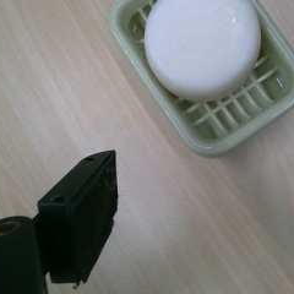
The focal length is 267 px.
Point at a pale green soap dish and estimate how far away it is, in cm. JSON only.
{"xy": [236, 130], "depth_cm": 16.1}
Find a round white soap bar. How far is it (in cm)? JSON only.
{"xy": [202, 43], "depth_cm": 14.4}
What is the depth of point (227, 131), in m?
0.182
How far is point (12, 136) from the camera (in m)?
0.212
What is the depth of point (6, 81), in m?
0.213
